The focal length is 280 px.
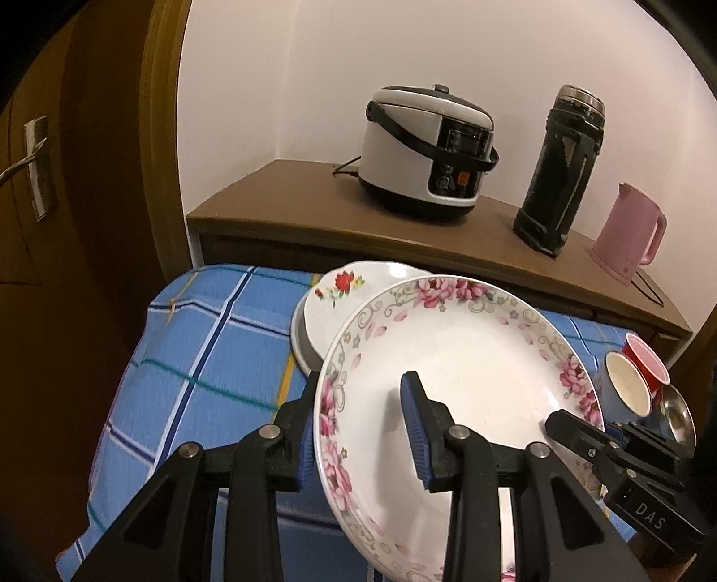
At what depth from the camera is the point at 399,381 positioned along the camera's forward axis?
0.460 feet

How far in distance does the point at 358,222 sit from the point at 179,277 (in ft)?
0.839

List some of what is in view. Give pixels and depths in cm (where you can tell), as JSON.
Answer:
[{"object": "steel bowl", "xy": [676, 414]}, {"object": "red flower", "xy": [344, 280], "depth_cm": 28.8}, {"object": "pink kettle", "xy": [628, 232]}, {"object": "red cup", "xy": [645, 362]}, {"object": "rice cooker", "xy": [426, 152], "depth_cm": 31.8}, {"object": "black flask", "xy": [560, 169], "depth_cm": 33.0}]

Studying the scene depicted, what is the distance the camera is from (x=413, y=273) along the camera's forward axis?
1.032 feet

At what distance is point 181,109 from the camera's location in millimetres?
219

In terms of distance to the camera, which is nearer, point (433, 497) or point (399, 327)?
point (433, 497)

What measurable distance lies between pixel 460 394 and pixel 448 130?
0.330m

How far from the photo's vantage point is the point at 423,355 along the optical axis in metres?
0.154

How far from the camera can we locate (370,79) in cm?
48.3

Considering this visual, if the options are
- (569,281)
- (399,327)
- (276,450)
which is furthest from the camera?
(569,281)

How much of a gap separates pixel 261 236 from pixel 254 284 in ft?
0.275

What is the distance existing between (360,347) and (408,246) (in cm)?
24.2

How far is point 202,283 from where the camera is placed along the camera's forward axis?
0.922 feet

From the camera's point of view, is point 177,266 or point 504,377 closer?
point 504,377

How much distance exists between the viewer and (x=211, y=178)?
0.360 meters

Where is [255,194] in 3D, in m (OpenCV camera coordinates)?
(-0.175, -0.190, 0.404)

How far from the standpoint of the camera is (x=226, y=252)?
1.201 ft

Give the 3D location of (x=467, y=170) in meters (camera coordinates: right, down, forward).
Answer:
(0.154, -0.201, 0.343)
